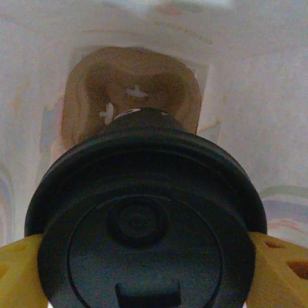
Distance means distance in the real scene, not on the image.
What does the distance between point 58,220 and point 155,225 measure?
2.8 cm

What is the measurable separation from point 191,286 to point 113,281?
2.4cm

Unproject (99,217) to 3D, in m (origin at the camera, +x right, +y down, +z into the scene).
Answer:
(-0.016, 0.018, 0.072)

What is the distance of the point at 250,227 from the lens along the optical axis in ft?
0.295

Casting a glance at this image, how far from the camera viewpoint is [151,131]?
0.077 metres

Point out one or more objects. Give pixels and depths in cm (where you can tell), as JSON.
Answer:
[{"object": "takeout coffee", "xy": [144, 211], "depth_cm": 7.3}, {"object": "brown cardboard insert", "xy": [132, 83]}]

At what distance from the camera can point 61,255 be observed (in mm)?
74

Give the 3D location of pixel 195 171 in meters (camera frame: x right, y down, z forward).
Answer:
(0.012, 0.005, 0.077)

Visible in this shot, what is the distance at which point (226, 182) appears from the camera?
0.083 metres

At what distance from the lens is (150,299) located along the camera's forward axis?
0.080 meters

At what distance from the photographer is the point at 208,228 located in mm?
74

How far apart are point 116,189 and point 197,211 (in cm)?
2.3

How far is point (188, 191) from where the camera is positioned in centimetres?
6.9

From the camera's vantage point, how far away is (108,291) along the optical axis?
0.259ft
